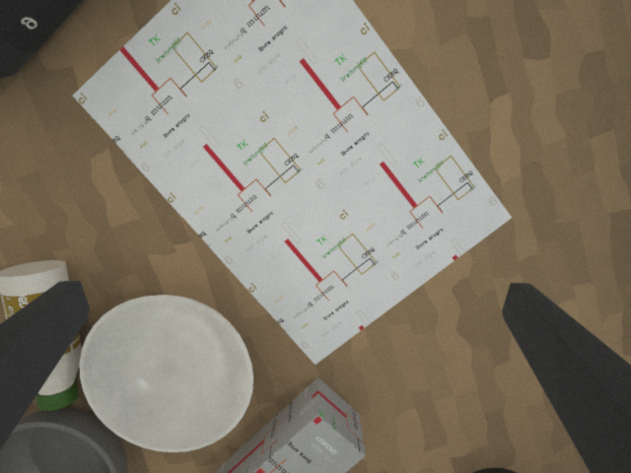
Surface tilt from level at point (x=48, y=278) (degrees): 60
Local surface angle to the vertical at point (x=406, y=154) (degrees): 90
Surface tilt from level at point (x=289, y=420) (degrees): 90
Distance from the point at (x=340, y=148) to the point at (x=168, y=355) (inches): 9
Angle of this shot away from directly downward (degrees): 12
